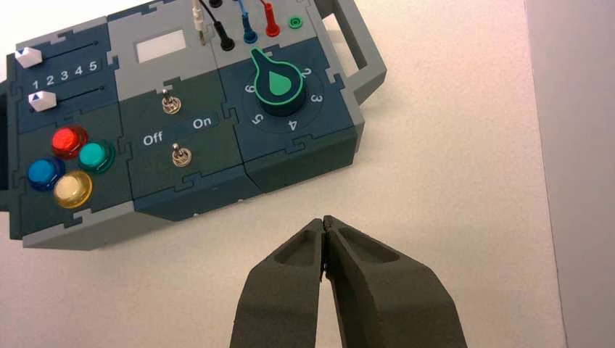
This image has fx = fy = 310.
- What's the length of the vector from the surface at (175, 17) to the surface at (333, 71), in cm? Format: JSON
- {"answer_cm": 17.5}
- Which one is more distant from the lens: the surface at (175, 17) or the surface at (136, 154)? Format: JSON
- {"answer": "surface at (175, 17)"}
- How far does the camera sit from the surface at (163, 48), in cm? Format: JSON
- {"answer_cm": 30.1}
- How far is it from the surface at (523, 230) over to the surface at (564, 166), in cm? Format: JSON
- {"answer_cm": 7.2}
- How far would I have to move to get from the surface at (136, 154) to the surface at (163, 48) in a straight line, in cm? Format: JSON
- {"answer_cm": 11.2}
